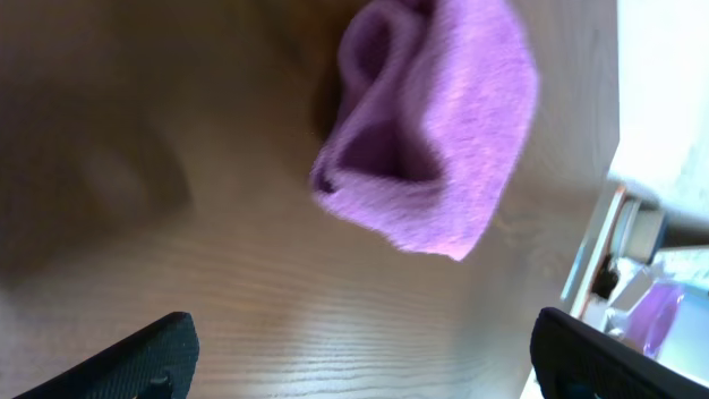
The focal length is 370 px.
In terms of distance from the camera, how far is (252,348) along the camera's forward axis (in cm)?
16.9

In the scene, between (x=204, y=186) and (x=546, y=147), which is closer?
(x=204, y=186)

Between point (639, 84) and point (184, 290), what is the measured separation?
0.77 m

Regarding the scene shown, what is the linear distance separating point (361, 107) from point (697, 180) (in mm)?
1068

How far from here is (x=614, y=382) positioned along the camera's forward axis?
62 millimetres

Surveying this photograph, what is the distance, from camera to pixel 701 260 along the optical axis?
1073mm

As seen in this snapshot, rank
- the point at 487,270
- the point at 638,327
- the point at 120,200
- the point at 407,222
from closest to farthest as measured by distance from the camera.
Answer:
the point at 120,200 → the point at 407,222 → the point at 487,270 → the point at 638,327

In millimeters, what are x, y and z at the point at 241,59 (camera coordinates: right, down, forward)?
(-39, -48, 125)

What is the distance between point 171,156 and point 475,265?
0.972ft

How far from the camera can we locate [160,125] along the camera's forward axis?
0.11 m

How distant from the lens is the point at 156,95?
110mm

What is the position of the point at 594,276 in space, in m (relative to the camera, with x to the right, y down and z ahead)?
(0.684, 0.218, 1.037)

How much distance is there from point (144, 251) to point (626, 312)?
1313 millimetres

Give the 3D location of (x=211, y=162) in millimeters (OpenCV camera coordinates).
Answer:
(-50, -13, 128)

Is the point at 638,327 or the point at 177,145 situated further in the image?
the point at 638,327

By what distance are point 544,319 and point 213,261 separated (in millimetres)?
113

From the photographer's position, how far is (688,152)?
0.75 meters

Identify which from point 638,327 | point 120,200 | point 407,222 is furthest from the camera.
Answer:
point 638,327

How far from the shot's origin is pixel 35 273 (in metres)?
0.10

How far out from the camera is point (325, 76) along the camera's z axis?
0.503 feet

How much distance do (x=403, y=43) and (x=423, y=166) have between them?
45 millimetres

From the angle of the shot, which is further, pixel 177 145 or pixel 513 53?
pixel 513 53

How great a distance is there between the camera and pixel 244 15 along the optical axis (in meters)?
0.12
